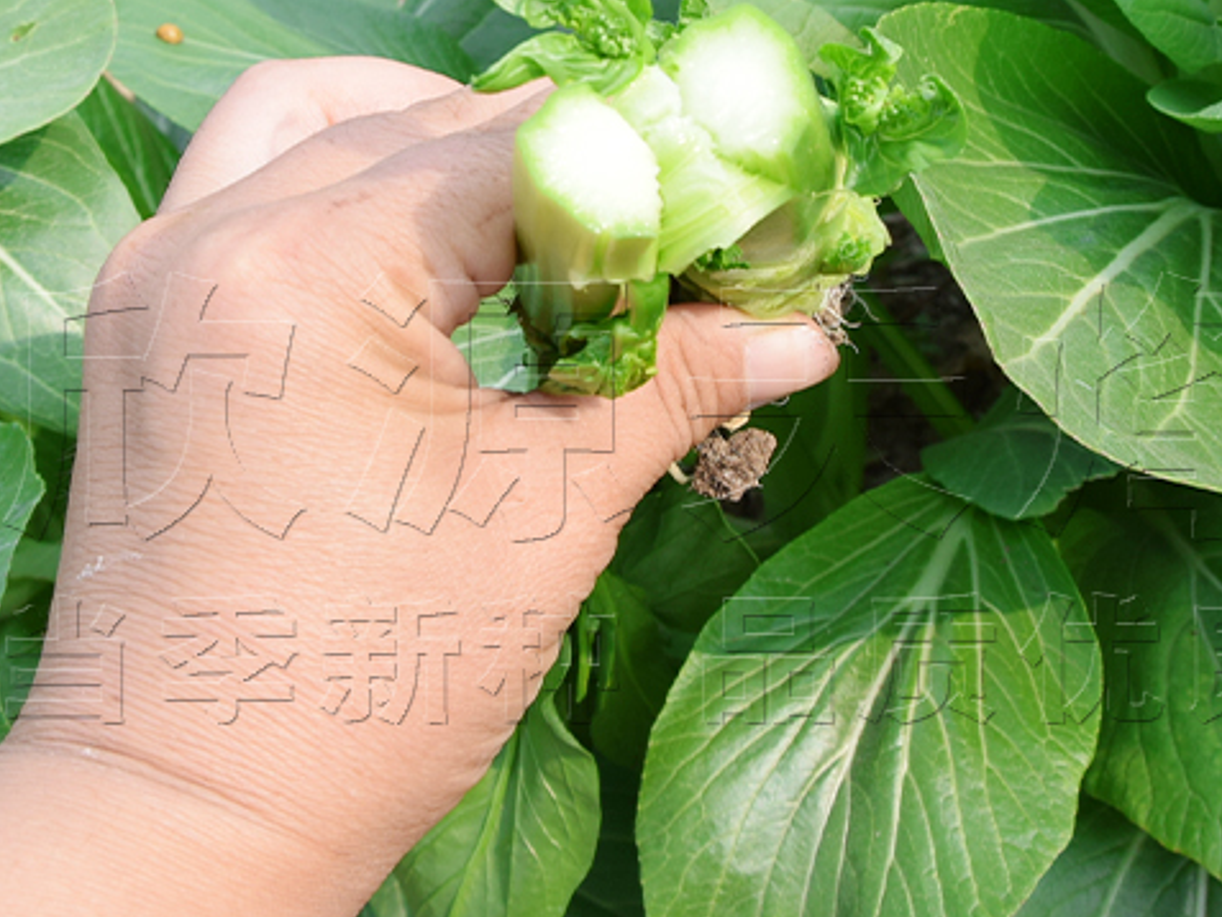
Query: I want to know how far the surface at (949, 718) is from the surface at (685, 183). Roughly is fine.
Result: 13 centimetres
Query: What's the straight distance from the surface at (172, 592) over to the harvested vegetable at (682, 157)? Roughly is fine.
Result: 10 centimetres
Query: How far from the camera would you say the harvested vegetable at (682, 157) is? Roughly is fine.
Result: 35 centimetres
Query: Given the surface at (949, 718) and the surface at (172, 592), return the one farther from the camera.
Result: the surface at (949, 718)
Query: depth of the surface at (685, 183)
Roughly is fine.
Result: 35 centimetres
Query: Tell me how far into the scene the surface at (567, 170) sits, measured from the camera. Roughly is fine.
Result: 34 centimetres
